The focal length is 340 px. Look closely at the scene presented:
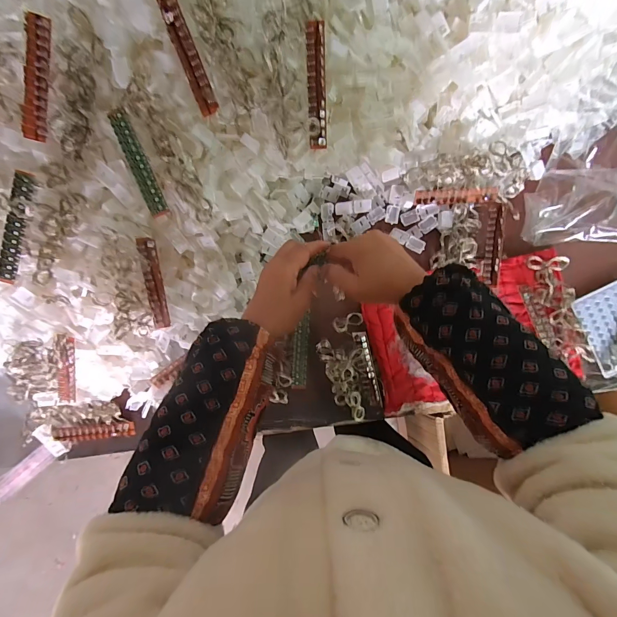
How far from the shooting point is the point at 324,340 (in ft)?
1.73

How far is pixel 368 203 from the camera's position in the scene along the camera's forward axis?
0.52m

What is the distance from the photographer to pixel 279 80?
387 millimetres

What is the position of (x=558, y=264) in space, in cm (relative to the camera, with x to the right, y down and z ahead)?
(37.5, -6.7, 51.4)

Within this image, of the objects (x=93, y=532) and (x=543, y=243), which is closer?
(x=93, y=532)

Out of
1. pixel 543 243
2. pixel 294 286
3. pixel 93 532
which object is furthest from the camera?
pixel 543 243

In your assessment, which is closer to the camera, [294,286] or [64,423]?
[294,286]

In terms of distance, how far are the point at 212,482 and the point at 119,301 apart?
253 millimetres

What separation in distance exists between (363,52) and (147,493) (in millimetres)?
510

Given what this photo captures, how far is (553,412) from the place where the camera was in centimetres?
28.7

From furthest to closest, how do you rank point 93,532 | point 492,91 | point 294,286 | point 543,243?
point 543,243 > point 492,91 > point 294,286 > point 93,532

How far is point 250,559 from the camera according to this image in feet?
0.73

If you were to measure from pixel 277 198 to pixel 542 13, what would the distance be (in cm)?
36.5

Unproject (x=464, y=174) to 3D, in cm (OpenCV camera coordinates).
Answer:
(21.9, -18.9, 48.1)

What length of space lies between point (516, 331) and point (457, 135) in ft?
0.99

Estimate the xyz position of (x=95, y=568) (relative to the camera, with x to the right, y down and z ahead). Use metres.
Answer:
(-0.155, 0.189, 0.249)

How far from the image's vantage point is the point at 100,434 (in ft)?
1.83

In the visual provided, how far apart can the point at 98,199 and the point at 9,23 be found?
19.9 centimetres

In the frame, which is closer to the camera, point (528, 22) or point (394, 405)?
point (528, 22)

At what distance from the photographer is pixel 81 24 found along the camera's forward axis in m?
0.38

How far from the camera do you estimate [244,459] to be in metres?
0.34

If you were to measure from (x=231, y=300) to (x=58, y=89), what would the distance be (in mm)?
314

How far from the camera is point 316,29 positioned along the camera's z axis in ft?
1.23
